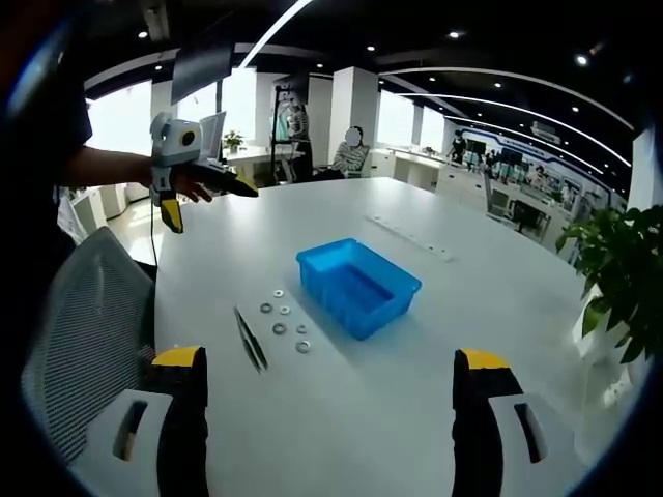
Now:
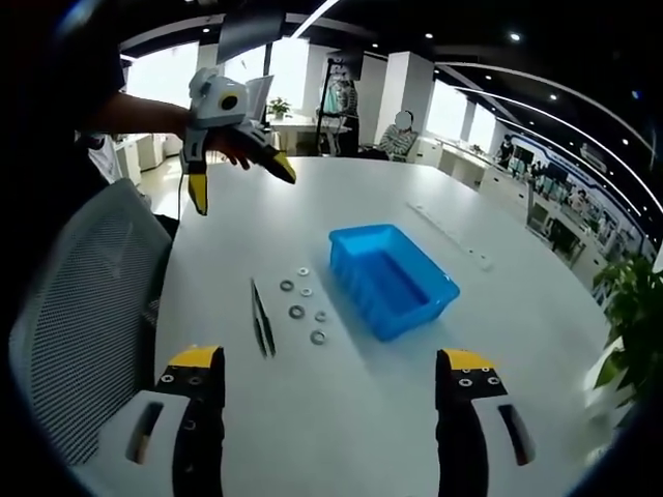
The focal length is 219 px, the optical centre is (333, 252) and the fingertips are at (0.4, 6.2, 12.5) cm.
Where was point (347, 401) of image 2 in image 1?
[338, 396]
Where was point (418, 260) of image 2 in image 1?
[381, 266]
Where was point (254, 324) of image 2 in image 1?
[244, 345]
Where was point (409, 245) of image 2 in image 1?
[371, 254]
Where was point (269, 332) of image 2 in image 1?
[259, 350]
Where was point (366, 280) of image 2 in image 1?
[336, 291]
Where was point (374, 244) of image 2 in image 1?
[339, 259]
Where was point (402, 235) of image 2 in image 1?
[363, 246]
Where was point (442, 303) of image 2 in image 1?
[408, 298]
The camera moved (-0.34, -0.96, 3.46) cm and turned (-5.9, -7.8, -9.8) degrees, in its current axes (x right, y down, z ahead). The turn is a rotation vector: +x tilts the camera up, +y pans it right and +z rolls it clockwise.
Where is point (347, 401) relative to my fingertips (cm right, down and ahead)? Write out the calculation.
Match in image 1: (338, 396)
Lens distortion: large, but it mostly cancels out here
Without the rotation = (338, 396) rotated by (5.9, 7.8, 9.8) degrees = (345, 368)
Parallax in y = 368 - 401 = -33 px
Pixels from centre = 368 - 252 = 116 px
Depth = (focal length * move down - pixels from centre * move ahead) / parallax = (219 * (-0.96) - 116 * 3.46) / (-33) = (-210.24 - 401.36) / (-33) = -611.6 / (-33) = 18.5 cm
Right of the camera ~ 1.4 cm
Down from the camera ~ 15.1 cm
Offset = (right, down, depth) - fingertips = (1.4, 15.1, 18.5) - (0.4, 6.2, 12.5) = (1.0, 8.9, 6.0) cm
Between the fingers? no
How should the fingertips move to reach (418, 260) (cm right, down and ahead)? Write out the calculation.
Match in image 1: (381, 266)
Lens distortion: small
Without the rotation = (381, 266) rotated by (5.9, 7.8, 9.8) degrees = (412, 254)
Parallax in x = 412 - 418 = -6 px, too small to triangulate
Estimated depth ~ 31.1 cm
Right of the camera ~ 12.7 cm
Down from the camera ~ 1.1 cm
Offset = (right, down, depth) - fingertips = (12.7, 1.1, 31.1) - (0.4, 6.2, 12.5) = (12.3, -5.1, 18.6) cm
Between the fingers? no
